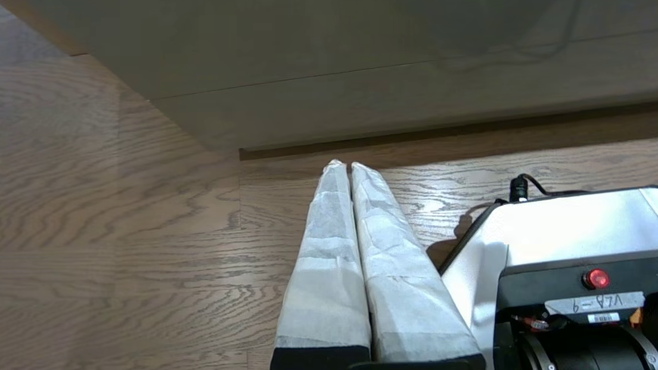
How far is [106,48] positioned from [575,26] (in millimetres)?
570

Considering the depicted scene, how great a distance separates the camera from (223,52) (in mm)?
473

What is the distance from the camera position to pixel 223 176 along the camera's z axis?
0.921 m

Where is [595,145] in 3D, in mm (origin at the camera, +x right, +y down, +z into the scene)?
(591, -88, 875)

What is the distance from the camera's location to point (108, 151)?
957 millimetres

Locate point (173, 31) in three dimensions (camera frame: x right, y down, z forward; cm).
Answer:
(-17.0, -16.8, 42.1)

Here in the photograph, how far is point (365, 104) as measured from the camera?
26.03 inches

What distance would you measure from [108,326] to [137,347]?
0.281 ft

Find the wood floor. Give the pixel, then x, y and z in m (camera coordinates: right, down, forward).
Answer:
(80, 215), at (-0.611, 0.077, 0.924)

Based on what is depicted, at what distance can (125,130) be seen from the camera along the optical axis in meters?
0.966

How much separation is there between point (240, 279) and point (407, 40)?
2.030 feet

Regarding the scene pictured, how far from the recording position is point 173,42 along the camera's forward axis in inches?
17.41

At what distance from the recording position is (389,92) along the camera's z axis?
628mm

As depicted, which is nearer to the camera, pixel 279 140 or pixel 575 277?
pixel 575 277

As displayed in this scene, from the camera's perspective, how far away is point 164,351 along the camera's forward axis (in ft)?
2.761

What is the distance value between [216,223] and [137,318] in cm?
28.3

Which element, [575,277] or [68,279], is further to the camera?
[68,279]
